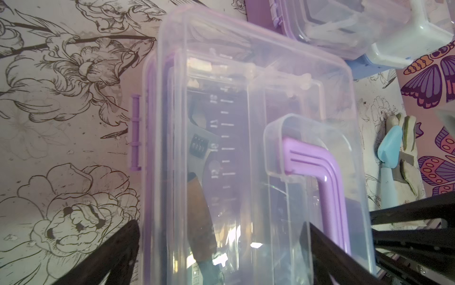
- Cam view up-or-down from the tool axis for the lid located at (340,26): Up
- the lid located at (340,26) L/R of the fingertips: Right
- sensor-to-lid located at (340,26) distance: 7 inches
